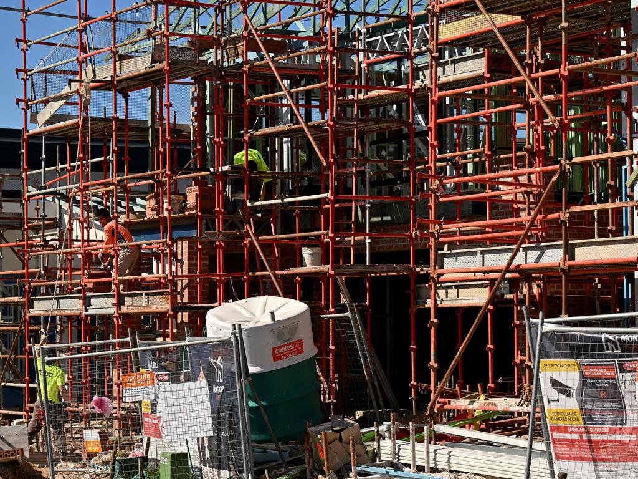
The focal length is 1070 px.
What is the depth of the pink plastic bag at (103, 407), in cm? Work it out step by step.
Endpoints: (105, 397), (105, 417)
True span ≈ 25.2 cm
Span in pixels = 417 - 397 = 20 px
Distance = focal length * true span / span in pixels = 1070 * 25.2 / 20 = 1348.2 cm
